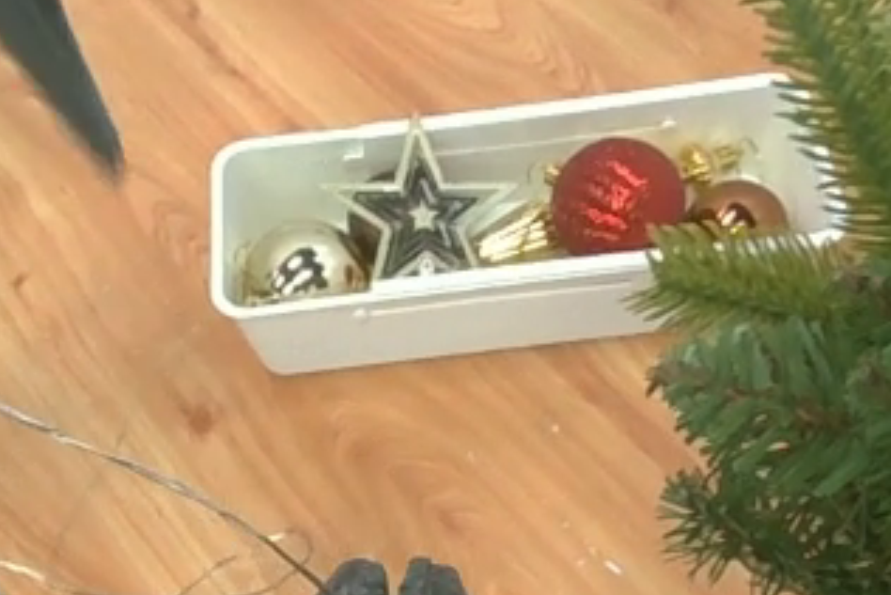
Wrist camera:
Q: Could you work out how the shiny red bauble seen at (618, 193) must move to reach the white plastic tray seen at (486, 317), in terms of the camera's left/right, up/down and forward/back? Give it in mm.
A: Left 54 millimeters / down 49 millimeters / forward 25 millimeters.
Q: Does the shiny red bauble measure wider than 20 millimeters? Reply YES or NO.
A: YES.
